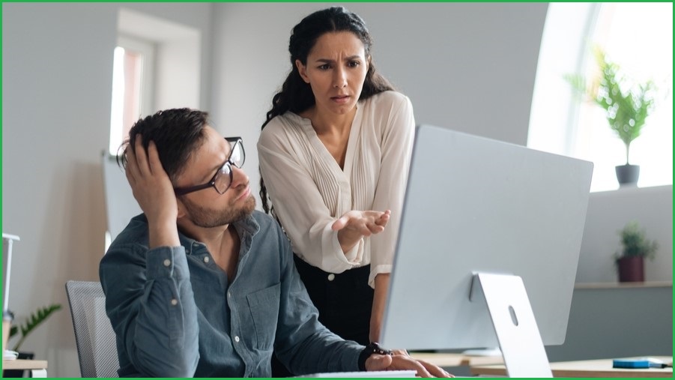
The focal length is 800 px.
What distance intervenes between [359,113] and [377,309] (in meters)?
0.51

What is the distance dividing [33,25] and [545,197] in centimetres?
441

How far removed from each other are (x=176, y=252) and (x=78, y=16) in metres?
4.25

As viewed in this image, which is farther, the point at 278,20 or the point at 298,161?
the point at 278,20

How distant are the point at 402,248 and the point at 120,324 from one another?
0.54 m

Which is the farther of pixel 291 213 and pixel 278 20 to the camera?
pixel 278 20

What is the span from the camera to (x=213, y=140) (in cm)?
154

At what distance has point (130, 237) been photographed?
1.47m

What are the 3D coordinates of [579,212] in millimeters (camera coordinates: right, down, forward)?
(436, 41, 1438)

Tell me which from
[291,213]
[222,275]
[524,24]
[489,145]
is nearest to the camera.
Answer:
[489,145]

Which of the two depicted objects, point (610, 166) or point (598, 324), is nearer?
point (598, 324)

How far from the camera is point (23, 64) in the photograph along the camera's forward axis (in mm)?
4934

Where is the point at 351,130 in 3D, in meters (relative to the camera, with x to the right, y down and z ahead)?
(0.04, -0.15, 1.97)

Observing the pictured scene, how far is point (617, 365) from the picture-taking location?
6.43 ft

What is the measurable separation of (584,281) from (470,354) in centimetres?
94

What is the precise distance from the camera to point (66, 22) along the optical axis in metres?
5.14

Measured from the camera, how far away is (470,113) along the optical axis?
445 cm

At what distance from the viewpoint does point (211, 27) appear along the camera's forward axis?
5.96 meters

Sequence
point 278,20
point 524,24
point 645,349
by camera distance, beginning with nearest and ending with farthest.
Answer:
point 645,349 < point 524,24 < point 278,20

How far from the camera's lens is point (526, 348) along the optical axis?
1.28 metres

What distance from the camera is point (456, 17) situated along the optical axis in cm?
455

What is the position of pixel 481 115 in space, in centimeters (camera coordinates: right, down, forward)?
(79, -41, 441)

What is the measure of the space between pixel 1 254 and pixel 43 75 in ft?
7.96
